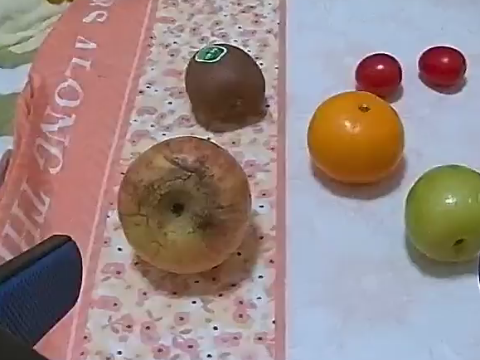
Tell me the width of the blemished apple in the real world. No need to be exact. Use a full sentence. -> A gripper closing on the blemished apple needs an opening of about 0.07 m.
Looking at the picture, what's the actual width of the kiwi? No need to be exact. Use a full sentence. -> To fit around the kiwi, the fingers should spread 0.05 m.
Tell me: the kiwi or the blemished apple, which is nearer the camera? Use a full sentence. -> Between the kiwi and the blemished apple, the one that comes first in depth is the blemished apple.
